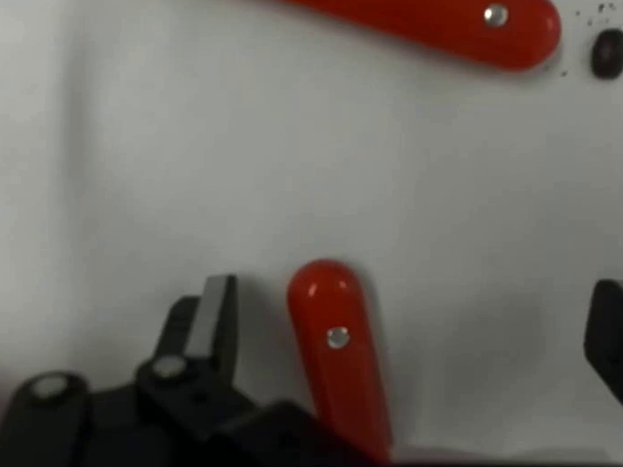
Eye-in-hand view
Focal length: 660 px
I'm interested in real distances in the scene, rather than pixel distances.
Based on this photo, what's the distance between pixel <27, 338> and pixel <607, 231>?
around 0.142 metres
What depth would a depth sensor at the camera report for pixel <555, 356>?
around 0.172 metres
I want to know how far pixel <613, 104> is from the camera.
around 0.162 metres
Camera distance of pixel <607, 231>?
around 0.168 metres
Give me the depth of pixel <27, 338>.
around 0.152 metres
